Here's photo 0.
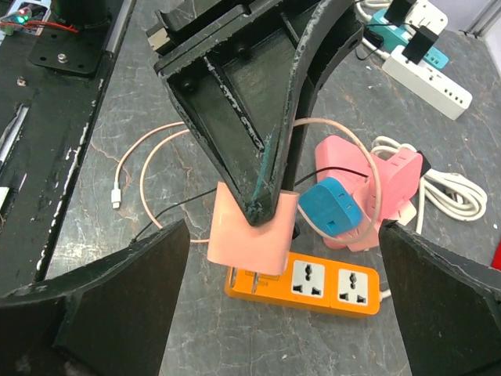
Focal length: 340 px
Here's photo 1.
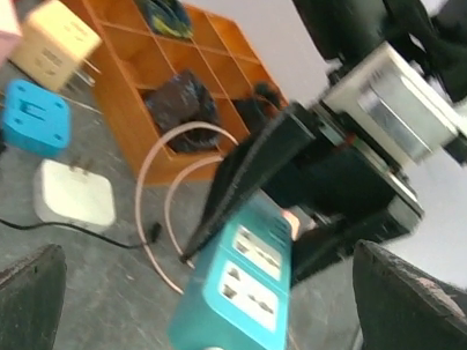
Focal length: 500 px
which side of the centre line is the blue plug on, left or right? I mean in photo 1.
left

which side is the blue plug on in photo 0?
right

